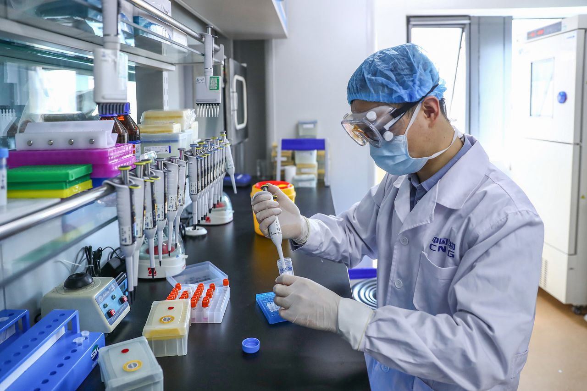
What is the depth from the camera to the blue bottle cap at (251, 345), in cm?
117.0
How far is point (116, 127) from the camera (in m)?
1.355
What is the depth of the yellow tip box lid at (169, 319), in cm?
117.4
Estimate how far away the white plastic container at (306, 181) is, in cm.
337.9
